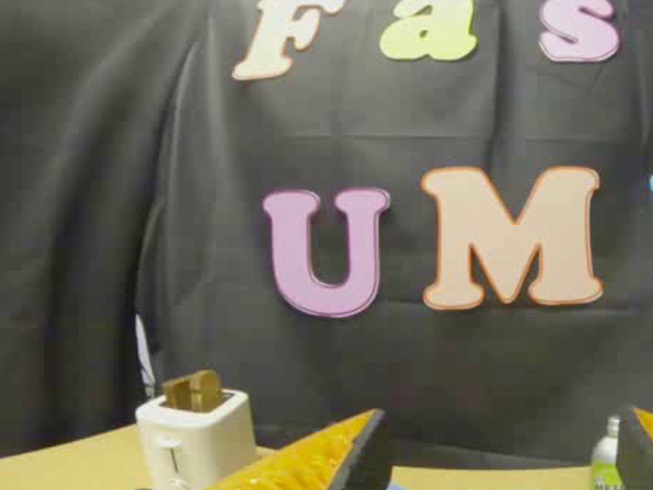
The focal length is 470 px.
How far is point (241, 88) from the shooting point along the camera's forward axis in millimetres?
1263

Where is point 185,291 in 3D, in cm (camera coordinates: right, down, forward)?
(-38.7, 13.7, 121.4)

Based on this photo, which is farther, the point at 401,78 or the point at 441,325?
the point at 401,78

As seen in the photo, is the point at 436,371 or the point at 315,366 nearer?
the point at 436,371

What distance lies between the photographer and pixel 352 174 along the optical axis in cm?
106.0

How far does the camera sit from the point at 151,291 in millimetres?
1264

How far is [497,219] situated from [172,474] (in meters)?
0.802

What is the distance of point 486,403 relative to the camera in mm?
873

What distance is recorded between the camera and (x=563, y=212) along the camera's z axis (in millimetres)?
841

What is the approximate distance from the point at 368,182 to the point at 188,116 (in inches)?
25.42

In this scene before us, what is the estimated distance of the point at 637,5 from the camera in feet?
2.717

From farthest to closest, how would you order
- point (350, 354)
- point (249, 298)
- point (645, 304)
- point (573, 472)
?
point (249, 298) > point (350, 354) > point (645, 304) > point (573, 472)

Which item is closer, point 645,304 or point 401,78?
point 645,304

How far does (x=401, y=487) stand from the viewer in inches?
24.89

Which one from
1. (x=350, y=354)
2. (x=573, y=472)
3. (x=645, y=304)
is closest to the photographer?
(x=573, y=472)

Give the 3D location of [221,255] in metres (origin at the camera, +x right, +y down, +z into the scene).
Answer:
(-0.274, 0.031, 1.181)

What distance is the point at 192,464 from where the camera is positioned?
58.0 centimetres

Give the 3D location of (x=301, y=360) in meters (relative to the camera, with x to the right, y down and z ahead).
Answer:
(-0.071, 0.296, 1.055)

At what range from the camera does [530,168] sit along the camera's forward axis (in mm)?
886

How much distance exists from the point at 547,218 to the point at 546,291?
17.0 centimetres

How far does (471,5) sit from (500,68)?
25.2 centimetres

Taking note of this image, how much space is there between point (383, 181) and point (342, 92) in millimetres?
299

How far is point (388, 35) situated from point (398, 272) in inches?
27.27
